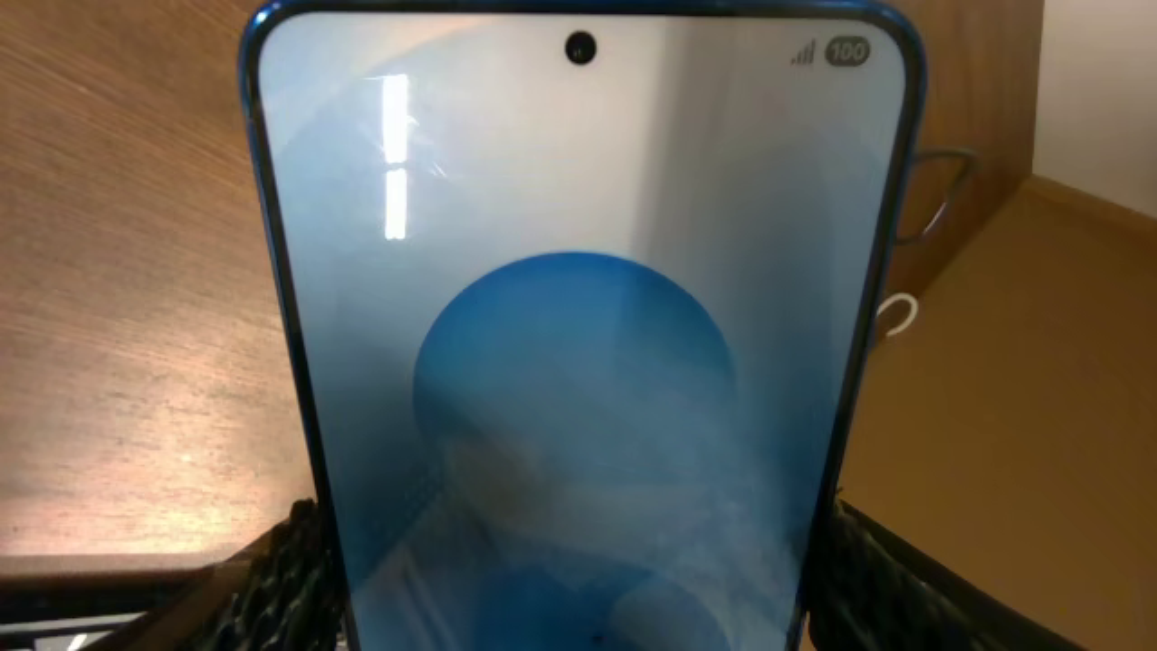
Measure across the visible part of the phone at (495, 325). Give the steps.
Actual span ≈ 7.7 cm
Opposite edges: (286, 325), (868, 325)
Span in the image = 868 - 286 = 582 px
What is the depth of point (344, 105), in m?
0.07
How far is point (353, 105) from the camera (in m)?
0.07
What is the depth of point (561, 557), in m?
0.09
